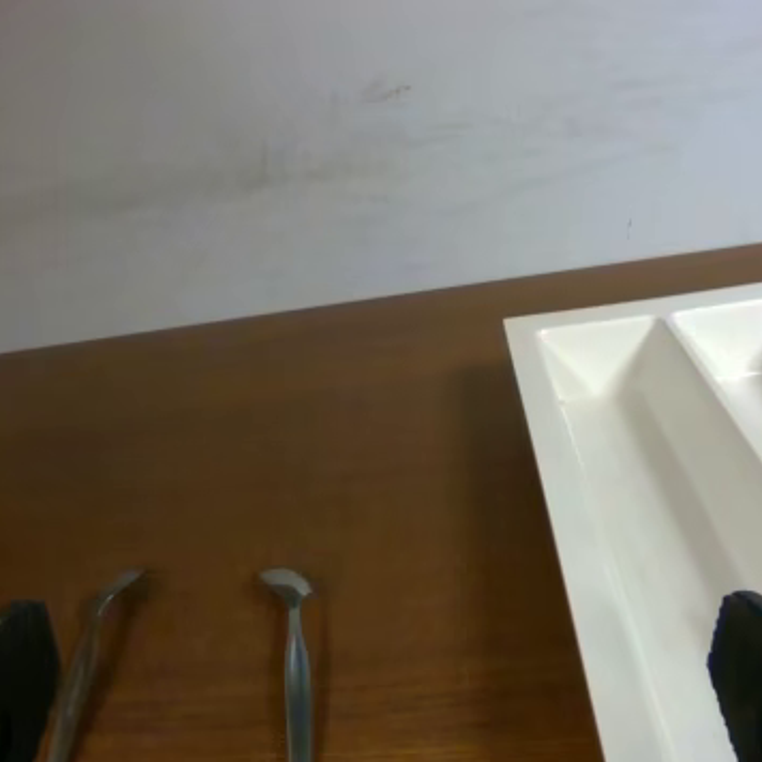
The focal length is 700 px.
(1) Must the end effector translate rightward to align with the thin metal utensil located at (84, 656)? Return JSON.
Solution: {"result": false}
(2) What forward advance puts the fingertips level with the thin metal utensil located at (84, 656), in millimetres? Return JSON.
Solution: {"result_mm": 159}
